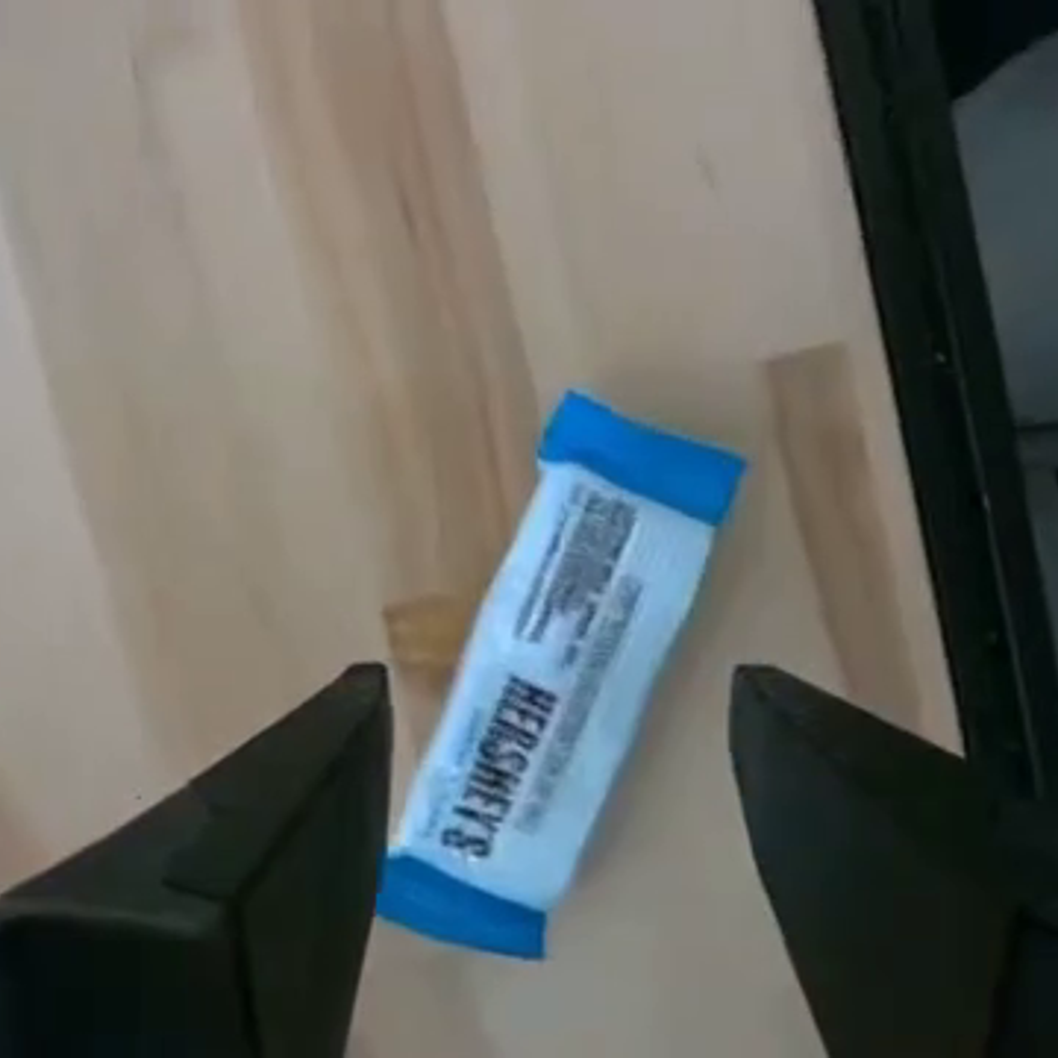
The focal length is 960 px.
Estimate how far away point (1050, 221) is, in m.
0.170
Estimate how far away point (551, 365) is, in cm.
16.1
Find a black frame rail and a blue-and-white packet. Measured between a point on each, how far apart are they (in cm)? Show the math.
Black frame rail: pixel (936, 442), depth ≈ 16.8 cm
Blue-and-white packet: pixel (562, 715), depth ≈ 15.3 cm
Offset in the image plane ≈ 8.2 cm
Depth offset = 16.8 - 15.3 = 1.5 cm
Total distance = √(offset in the image plane² + depth offset²) = √(8.2² + 1.5²) = 8.3 cm
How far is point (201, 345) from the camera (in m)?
0.156
